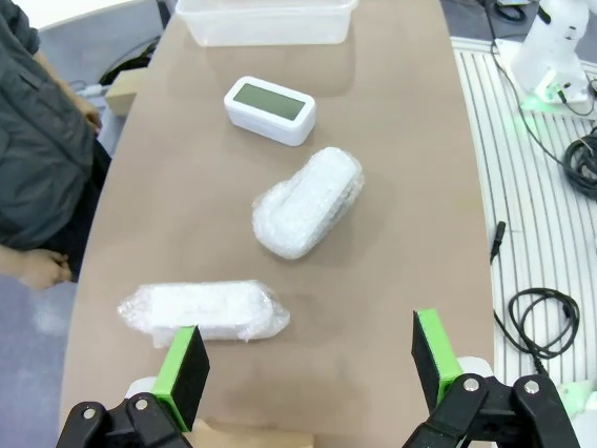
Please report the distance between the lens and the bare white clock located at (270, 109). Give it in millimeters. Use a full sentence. Measured from the camera, the bare white clock located at (270, 109) is 551 millimeters away.
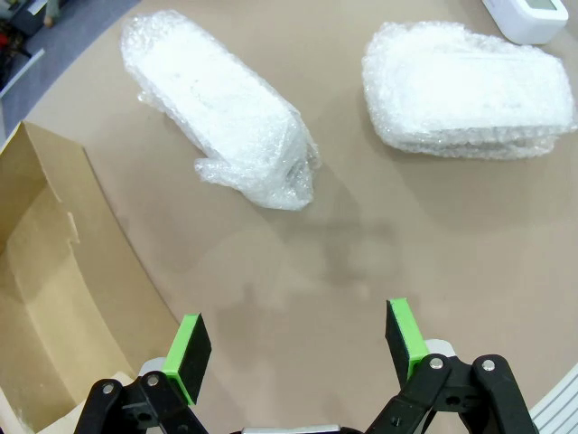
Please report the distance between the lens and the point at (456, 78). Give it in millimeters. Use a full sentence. Measured from the camera, the point at (456, 78) is 163 millimeters away.
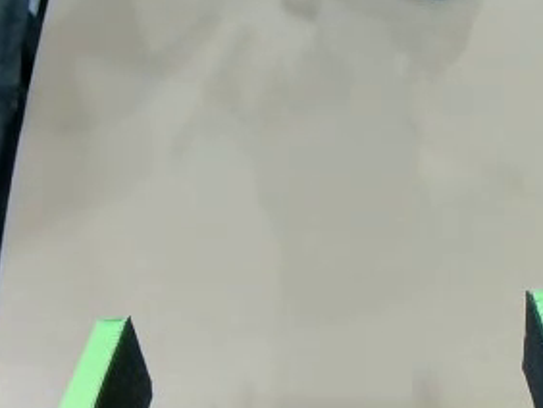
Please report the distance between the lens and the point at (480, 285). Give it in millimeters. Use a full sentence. Measured from the camera, the point at (480, 285) is 398 millimeters away.
